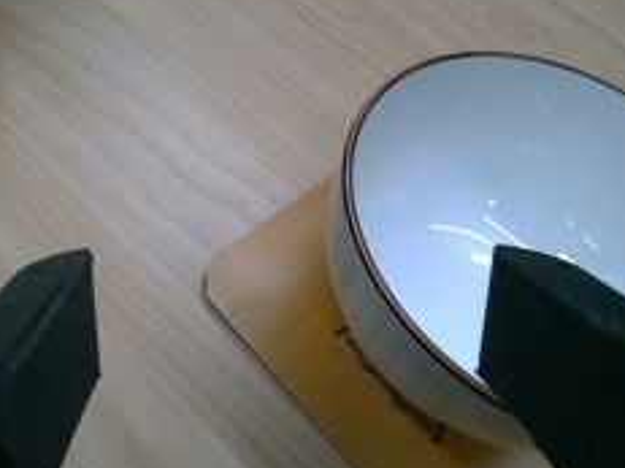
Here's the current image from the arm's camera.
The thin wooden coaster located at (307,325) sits 199 millimetres from the camera.
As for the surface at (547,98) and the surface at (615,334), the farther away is the surface at (547,98).
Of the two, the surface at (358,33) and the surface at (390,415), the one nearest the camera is the surface at (390,415).
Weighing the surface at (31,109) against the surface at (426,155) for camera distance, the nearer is the surface at (426,155).
